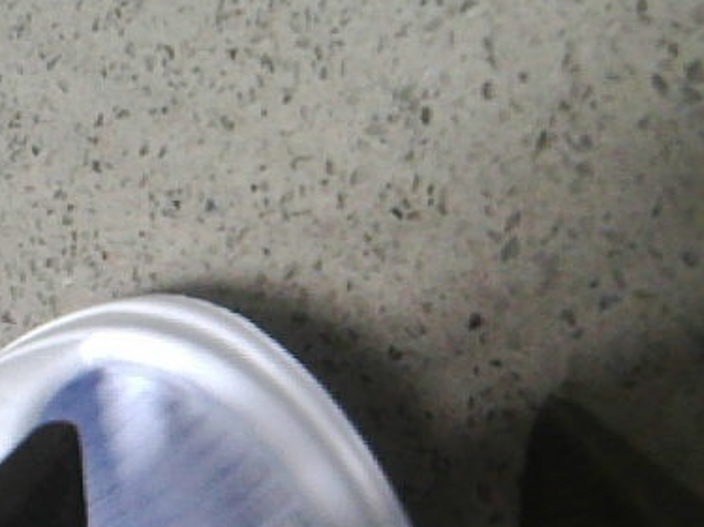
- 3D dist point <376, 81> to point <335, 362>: 4.7 centimetres
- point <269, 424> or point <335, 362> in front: Point <269, 424>
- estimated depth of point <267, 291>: 15.8 centimetres
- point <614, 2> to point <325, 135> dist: 5.0 centimetres
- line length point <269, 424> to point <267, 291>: 3.5 centimetres
